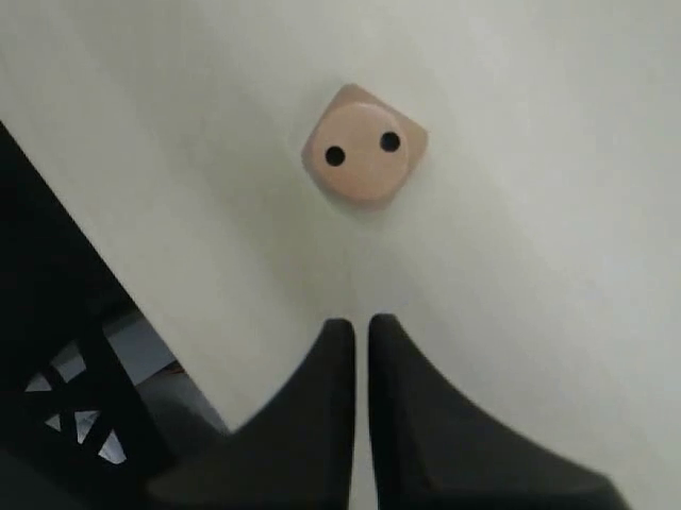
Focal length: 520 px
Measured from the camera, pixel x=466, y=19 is 16.2cm away.
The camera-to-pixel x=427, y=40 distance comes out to 16.5cm.
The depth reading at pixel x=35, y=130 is 18.2cm.
